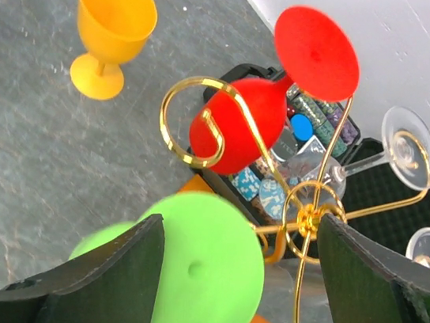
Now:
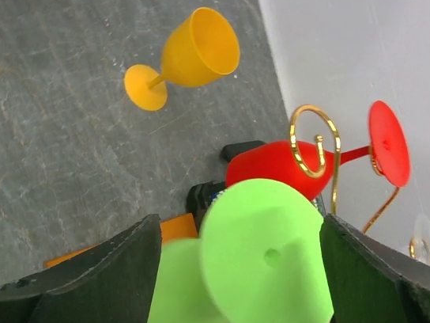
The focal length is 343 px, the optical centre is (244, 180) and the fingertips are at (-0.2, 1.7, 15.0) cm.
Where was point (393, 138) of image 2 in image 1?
[325, 43]
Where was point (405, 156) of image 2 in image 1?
[348, 56]
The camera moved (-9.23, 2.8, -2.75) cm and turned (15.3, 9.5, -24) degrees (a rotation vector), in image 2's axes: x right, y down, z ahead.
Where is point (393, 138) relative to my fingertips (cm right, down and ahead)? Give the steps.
Same point in image 1: (325, 43)
Lens distortion: small
Without the rotation = (325, 43) rotated by (-15.3, -9.5, 24) degrees = (291, 170)
Parallax in x = 291 − 393 = -102 px
Pixels from centre = 291 − 244 = 47 px
Depth = (focal length × move right − pixels from centre × move ahead) / parallax = (343 × (-9.23) − 47 × (-2.75)) / (-102) = (-3165.89 − (-129.25)) / (-102) = -3036.64 / (-102) = 29.8 cm
Right of the camera = (x − centre x) × depth / focal length = (393 − 244) × 29.8 / 343 = 12.9 cm
Down from the camera = (y − centre y) × depth / focal length = (138 − 180) × 29.8 / 343 = -3.6 cm
Offset = (right, down, depth) − fingertips = (12.9, -3.6, 29.8) − (-0.2, 1.7, 15.0) = (13.1, -5.3, 14.8) cm
Between the fingers? no
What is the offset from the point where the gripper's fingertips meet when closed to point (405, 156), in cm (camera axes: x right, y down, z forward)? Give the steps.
Same point in image 1: (348, 56)
Lens distortion: small
Without the rotation = (348, 56) rotated by (-15.3, -9.5, 24) degrees = (306, 190)
Parallax in x = 306 − 405 = -99 px
Pixels from centre = 306 − 244 = 62 px
Depth = (focal length × move right − pixels from centre × move ahead) / parallax = (343 × (-9.23) − 62 × (-2.75)) / (-99) = (-3165.89 − (-170.5)) / (-99) = -2995.39 / (-99) = 30.3 cm
Right of the camera = (x − centre x) × depth / focal length = (405 − 244) × 30.3 / 343 = 14.2 cm
Down from the camera = (y − centre y) × depth / focal length = (156 − 180) × 30.3 / 343 = -2.1 cm
Offset = (right, down, depth) − fingertips = (14.2, -2.1, 30.3) − (-0.2, 1.7, 15.0) = (14.4, -3.8, 15.3) cm
Between the fingers? no
